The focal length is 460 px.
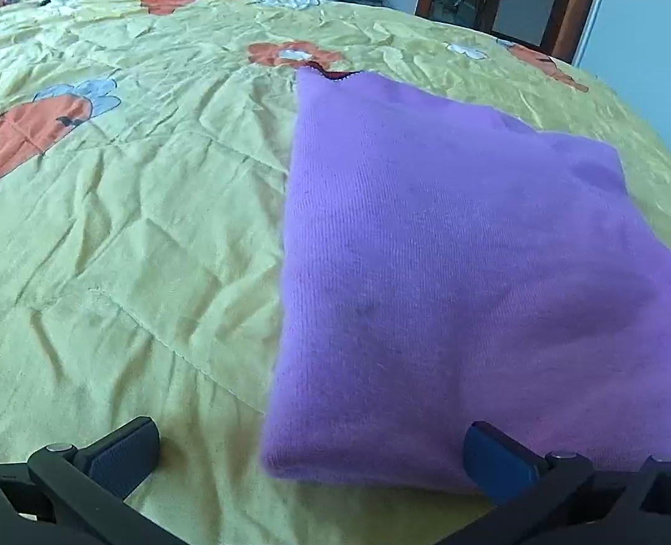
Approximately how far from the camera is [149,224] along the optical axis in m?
0.214

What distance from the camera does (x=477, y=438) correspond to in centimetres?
12.1

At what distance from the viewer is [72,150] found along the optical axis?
25.4 cm

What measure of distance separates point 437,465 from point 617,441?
0.074m

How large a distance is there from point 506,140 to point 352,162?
127 mm

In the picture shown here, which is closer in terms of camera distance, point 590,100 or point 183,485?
point 183,485

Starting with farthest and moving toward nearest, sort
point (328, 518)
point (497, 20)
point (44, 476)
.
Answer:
point (497, 20)
point (328, 518)
point (44, 476)

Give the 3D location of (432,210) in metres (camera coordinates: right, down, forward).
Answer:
(0.042, -0.027, 0.198)

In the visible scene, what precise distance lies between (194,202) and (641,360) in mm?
231

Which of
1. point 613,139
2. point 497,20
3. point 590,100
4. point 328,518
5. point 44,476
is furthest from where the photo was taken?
point 497,20

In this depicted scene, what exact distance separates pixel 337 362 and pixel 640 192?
35.4 cm

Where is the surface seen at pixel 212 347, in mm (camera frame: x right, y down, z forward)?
(-46, 28, 168)

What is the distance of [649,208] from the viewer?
1.056ft

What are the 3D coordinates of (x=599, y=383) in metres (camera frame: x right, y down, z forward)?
(0.105, 0.041, 0.158)

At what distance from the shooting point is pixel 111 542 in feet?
0.186

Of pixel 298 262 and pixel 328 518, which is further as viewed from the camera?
pixel 298 262

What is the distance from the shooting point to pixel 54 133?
0.880 ft

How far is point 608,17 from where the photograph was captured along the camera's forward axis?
3.410 feet

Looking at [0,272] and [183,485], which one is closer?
[183,485]

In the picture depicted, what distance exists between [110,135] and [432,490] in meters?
0.277

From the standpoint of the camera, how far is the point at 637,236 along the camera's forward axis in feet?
0.750

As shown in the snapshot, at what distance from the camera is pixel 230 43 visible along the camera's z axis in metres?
0.440
